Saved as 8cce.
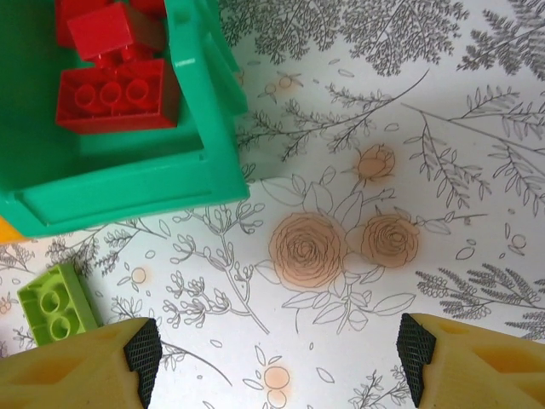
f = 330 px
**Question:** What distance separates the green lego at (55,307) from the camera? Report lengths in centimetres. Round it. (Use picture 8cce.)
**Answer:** 19cm

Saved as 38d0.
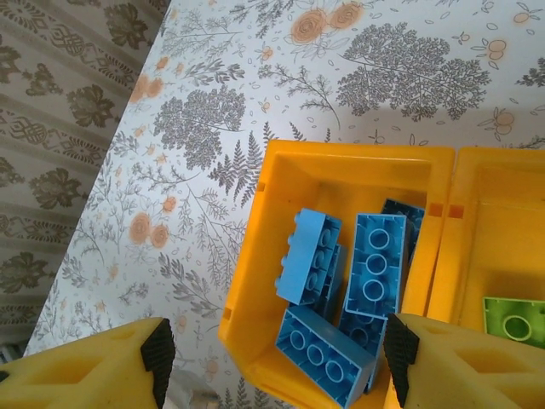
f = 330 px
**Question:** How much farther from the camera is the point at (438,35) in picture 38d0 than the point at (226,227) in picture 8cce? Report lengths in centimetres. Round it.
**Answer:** 9cm

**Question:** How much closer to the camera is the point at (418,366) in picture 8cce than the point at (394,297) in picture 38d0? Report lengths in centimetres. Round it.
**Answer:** 11cm

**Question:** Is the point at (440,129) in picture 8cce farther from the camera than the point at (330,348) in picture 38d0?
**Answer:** No

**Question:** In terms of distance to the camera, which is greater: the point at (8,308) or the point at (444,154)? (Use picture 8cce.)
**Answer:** The point at (8,308)

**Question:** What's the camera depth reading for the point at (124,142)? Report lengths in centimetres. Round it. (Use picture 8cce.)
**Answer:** 20cm

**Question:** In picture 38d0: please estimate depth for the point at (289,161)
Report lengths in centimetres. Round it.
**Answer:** 24cm

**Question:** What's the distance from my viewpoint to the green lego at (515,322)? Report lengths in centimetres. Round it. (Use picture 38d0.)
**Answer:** 19cm

